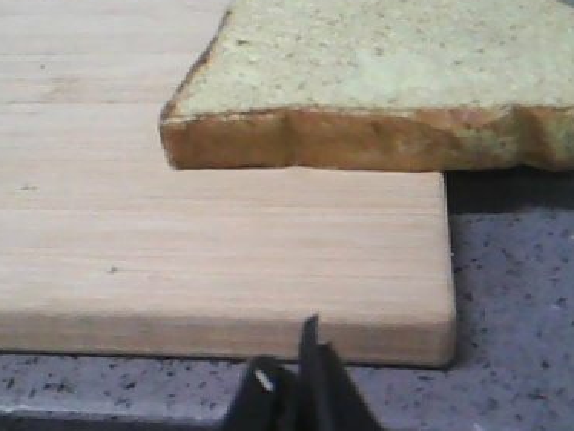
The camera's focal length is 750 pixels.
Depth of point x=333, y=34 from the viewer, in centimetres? 27.5 cm.
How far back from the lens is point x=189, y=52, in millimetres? 312 mm.
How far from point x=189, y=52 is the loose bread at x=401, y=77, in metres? 0.108 m.
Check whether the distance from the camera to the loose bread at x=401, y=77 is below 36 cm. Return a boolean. True
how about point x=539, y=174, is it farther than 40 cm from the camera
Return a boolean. False
